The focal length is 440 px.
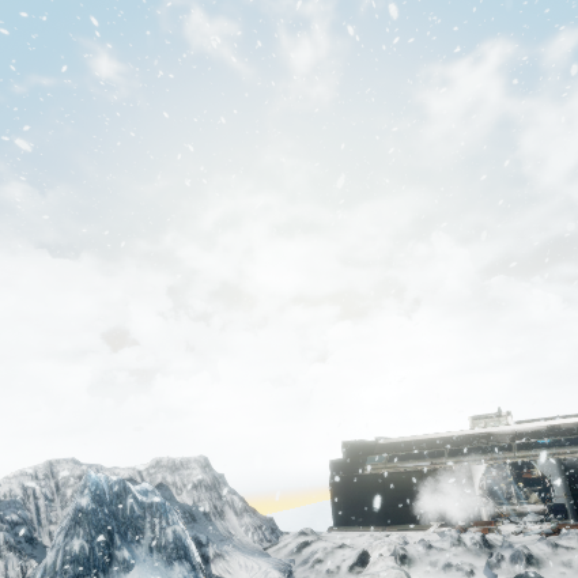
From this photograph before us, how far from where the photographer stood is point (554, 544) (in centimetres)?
1619

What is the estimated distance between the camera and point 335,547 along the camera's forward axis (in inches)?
786

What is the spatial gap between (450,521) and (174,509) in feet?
45.3

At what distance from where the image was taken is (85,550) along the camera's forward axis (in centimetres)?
1714

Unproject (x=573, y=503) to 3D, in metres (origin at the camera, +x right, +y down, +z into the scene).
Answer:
(13.15, 9.97, 19.16)

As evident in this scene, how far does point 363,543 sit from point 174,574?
8.82m

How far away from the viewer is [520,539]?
18.5 m

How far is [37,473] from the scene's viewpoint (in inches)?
880

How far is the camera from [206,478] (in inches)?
977

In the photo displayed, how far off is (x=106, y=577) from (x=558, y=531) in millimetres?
18326

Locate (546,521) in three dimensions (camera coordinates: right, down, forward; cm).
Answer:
(1223, 1108, 1977)

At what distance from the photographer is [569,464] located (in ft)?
64.7

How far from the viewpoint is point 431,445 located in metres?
25.7

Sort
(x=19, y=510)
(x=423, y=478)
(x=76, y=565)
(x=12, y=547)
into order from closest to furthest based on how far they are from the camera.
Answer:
(x=76, y=565), (x=12, y=547), (x=19, y=510), (x=423, y=478)

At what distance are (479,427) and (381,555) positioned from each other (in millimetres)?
12454

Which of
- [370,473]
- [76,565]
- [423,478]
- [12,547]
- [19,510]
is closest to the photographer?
[76,565]

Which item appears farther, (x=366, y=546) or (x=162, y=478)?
(x=162, y=478)

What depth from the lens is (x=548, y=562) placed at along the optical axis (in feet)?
51.4

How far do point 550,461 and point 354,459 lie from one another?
11207mm

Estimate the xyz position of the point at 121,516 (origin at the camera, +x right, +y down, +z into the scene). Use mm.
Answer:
(-7246, 10106, 19713)

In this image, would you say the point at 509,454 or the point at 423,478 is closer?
the point at 509,454

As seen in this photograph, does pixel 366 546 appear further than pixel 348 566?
Yes

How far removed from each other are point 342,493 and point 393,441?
4.77 meters
